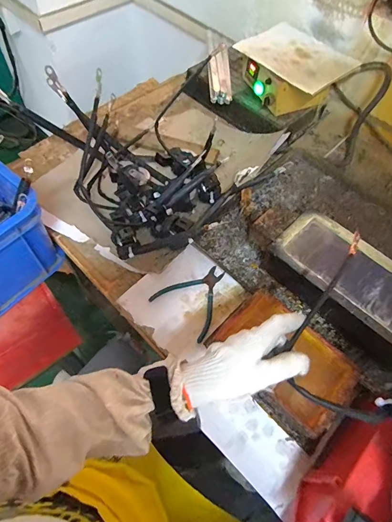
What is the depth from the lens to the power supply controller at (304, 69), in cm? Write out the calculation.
Opposite edges: (251, 36), (321, 104)
True span across the view ≈ 25.1 cm
Apparent span = √((321 - 251)² + (104 - 36)²) = 98 px
Focal length ≈ 340 px
Depth = focal length · true span / apparent span = 340 · 25.1 / 98 = 87.1 cm
